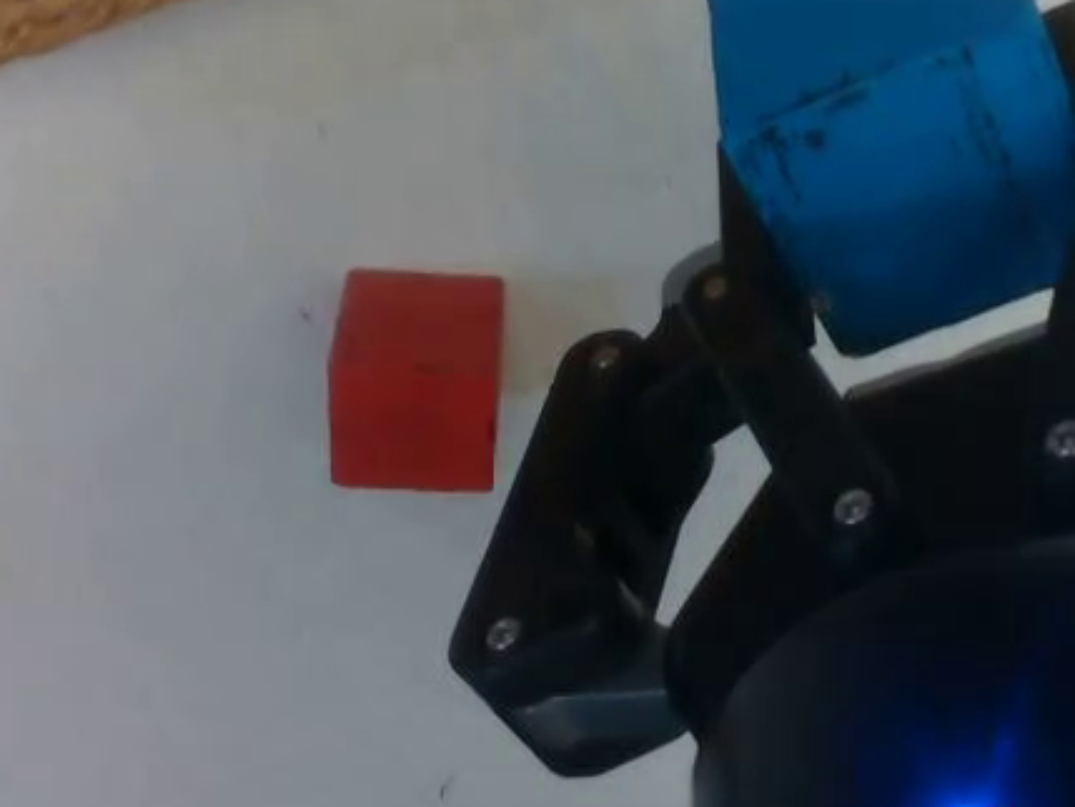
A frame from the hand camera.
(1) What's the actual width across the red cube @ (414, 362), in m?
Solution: 0.047
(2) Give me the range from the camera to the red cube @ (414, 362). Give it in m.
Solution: 0.443
